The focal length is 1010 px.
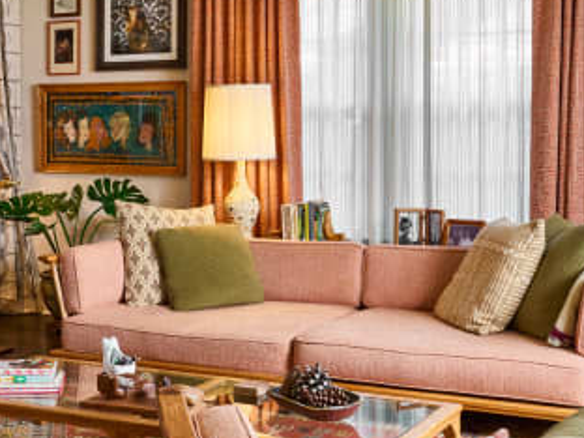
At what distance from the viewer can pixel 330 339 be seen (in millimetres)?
4404

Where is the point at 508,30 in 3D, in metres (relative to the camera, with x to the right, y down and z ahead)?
(1.12, -0.99, 5.44)

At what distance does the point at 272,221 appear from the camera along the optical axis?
5.94 metres

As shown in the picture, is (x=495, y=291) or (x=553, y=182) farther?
(x=553, y=182)

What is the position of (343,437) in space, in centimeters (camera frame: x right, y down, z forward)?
(15, 67, 319)

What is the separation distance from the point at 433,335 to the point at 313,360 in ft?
1.70

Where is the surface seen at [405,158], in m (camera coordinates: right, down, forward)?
(0.61, -0.34, 5.68)

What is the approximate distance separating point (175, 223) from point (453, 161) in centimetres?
156

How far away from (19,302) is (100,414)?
11.6 feet

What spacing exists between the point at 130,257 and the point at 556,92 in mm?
2302

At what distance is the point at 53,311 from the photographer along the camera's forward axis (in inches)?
195

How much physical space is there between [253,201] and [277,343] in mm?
1452

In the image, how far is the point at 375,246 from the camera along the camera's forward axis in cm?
522

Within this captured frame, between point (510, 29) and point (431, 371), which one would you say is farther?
point (510, 29)

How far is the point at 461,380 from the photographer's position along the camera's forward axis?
4192 mm

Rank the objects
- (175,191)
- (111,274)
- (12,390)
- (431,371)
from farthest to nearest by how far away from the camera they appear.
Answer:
(175,191)
(111,274)
(431,371)
(12,390)

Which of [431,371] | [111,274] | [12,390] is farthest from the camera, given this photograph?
[111,274]

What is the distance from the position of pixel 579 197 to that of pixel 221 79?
2104 millimetres

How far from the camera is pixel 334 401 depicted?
3.43 meters

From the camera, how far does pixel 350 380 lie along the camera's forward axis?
14.2ft

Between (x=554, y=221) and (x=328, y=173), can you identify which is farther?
(x=328, y=173)

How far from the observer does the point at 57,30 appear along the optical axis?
6581mm

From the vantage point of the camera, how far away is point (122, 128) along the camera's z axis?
21.1 feet
